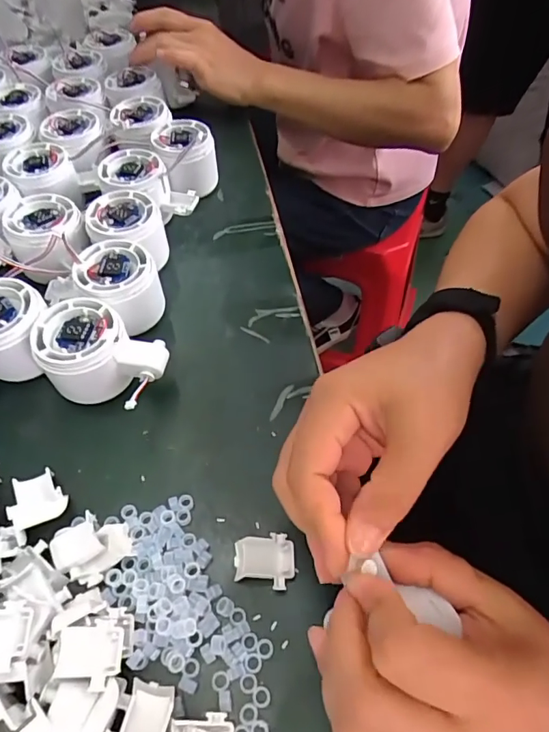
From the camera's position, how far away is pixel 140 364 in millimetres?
310

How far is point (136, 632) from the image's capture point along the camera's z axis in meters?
0.25

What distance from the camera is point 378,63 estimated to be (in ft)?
1.75

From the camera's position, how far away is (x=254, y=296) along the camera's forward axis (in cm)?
38.6

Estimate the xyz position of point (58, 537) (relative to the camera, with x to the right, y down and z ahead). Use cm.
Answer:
(-12.3, 9.7, 26.8)

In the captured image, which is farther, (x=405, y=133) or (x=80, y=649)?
(x=405, y=133)

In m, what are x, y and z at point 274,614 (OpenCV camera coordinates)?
(0.000, 0.135, 0.256)

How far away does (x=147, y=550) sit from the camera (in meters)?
0.27

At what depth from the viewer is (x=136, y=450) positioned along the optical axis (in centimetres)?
31.4

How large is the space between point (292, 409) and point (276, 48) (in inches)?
23.45

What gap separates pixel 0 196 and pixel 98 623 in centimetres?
33.1

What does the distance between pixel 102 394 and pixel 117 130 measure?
260mm

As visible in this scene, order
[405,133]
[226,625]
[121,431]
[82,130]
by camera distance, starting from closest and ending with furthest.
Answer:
1. [226,625]
2. [121,431]
3. [82,130]
4. [405,133]

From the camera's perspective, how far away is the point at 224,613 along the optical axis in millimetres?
253

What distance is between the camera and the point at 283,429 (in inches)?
12.53

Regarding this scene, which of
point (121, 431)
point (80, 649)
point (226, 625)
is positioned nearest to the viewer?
point (80, 649)

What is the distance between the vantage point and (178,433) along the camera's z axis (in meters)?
0.32

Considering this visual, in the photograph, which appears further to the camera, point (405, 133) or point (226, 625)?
point (405, 133)

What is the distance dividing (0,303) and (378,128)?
44.1cm

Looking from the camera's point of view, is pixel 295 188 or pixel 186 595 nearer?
pixel 186 595

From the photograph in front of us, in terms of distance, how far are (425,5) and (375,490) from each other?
519 millimetres

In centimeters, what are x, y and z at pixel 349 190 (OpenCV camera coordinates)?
(12.1, -28.4, 76.3)

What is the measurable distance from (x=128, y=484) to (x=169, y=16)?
0.47 m
